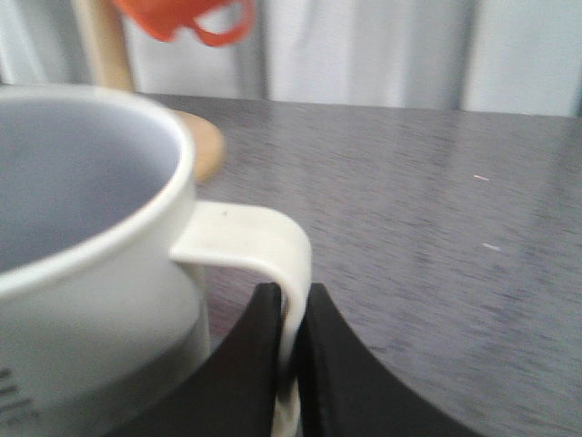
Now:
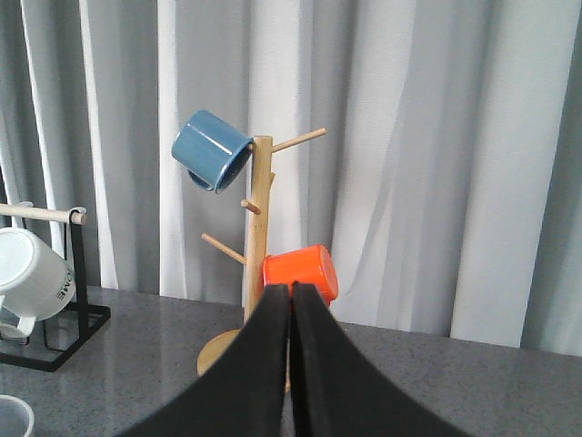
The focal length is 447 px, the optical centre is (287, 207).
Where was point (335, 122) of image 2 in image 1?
out of view
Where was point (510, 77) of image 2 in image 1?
out of view
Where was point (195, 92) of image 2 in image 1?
out of view
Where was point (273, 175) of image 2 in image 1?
out of view
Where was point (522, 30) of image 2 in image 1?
out of view
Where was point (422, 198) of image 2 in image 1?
out of view
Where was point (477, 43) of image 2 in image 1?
out of view
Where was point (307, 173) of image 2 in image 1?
out of view
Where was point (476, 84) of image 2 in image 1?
out of view
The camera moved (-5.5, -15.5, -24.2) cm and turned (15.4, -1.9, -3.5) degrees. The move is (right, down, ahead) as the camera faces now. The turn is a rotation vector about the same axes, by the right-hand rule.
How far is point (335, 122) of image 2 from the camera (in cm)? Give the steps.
In image 1: out of view, so can't triangulate
Depth ≈ 61.6 cm
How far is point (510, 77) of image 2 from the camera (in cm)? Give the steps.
In image 1: out of view, so can't triangulate
Depth ≈ 53.8 cm
